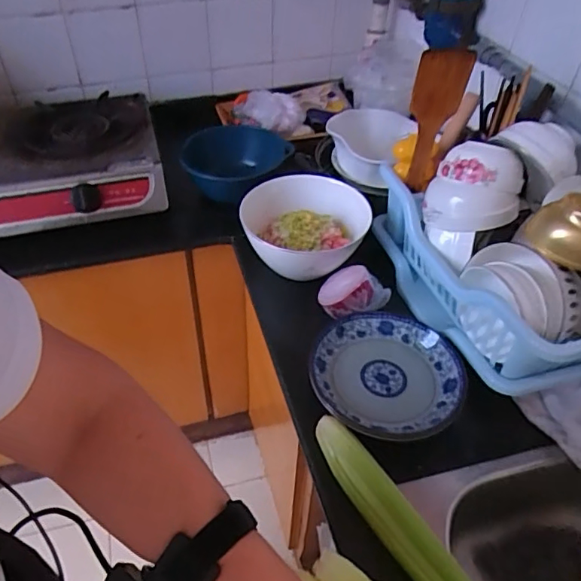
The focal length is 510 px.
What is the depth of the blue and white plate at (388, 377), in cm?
67.7
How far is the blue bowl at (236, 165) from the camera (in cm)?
104.2
